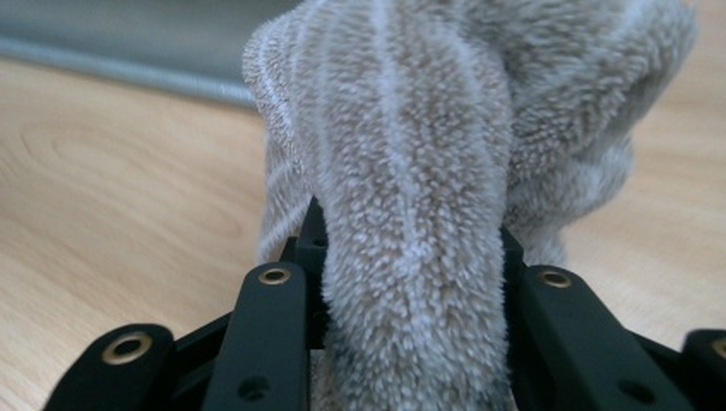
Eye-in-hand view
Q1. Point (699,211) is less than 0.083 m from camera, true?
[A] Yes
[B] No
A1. [B]

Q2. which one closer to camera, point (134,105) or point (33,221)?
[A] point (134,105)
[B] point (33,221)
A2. [B]

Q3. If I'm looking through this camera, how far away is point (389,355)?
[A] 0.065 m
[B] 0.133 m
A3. [A]

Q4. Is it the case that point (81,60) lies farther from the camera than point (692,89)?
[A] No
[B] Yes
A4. [B]

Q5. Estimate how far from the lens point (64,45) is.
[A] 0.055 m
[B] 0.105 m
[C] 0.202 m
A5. [C]

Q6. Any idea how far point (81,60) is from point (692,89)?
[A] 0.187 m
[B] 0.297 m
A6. [B]

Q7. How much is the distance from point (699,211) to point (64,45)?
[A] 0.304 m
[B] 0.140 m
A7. [A]

